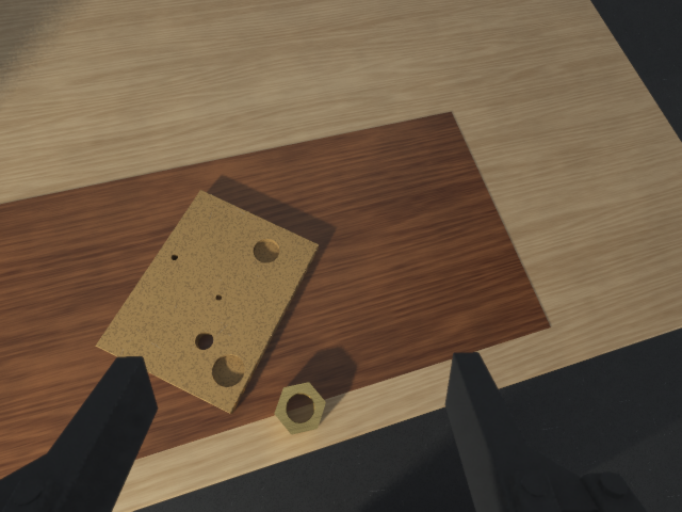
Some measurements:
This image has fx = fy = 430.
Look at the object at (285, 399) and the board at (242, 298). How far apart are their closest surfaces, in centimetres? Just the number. 3
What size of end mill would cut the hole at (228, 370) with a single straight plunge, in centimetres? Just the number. 3
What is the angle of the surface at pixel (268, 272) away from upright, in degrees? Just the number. 90
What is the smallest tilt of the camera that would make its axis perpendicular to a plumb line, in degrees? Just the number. 69
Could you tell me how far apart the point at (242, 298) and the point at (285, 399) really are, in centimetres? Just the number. 10
